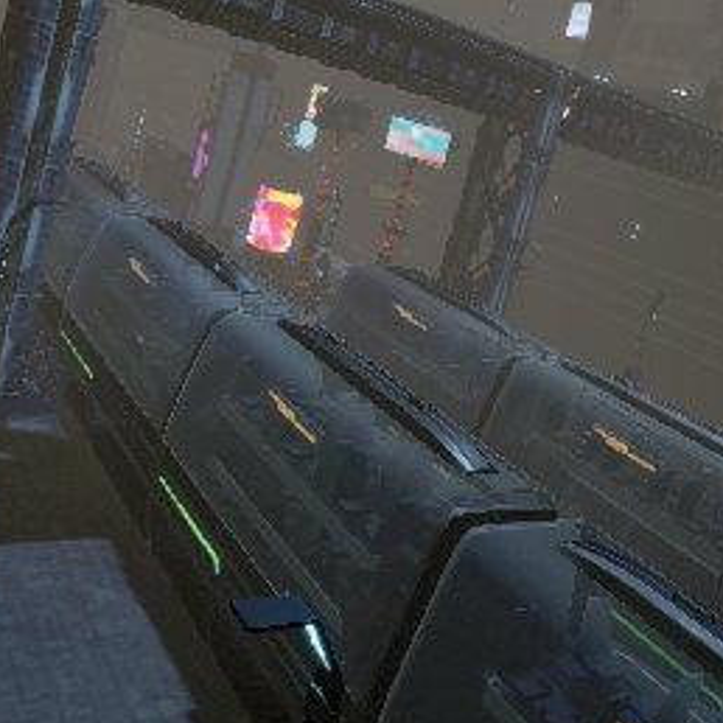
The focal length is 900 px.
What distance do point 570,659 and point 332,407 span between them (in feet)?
21.8

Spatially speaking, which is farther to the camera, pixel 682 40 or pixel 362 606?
pixel 682 40

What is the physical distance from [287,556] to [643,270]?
1164 inches

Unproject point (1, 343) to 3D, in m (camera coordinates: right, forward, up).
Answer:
(-7.76, 22.49, 0.61)

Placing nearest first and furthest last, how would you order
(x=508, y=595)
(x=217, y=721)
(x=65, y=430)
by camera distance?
1. (x=508, y=595)
2. (x=217, y=721)
3. (x=65, y=430)

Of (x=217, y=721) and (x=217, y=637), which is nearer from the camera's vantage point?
(x=217, y=721)

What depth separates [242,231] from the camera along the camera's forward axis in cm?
5633

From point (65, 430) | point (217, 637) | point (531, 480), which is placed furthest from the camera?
point (65, 430)

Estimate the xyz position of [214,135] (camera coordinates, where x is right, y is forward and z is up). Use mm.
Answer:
(-6997, 46967, 11665)

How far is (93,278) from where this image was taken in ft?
81.8

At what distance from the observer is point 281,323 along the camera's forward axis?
56.2ft

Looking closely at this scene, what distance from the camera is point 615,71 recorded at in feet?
204

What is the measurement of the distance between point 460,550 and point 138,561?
10.6m

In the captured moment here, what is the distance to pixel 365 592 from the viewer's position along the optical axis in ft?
52.3

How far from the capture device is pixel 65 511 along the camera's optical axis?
1971cm

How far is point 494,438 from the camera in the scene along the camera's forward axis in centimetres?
2090

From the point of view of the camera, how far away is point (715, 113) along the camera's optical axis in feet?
126

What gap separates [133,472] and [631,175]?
29.0 m

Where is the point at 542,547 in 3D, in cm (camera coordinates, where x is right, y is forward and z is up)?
(240, 1159, -235)

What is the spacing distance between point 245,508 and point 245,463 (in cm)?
350

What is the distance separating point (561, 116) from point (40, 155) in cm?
1457

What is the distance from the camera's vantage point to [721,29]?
160 ft

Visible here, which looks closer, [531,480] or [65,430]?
[531,480]
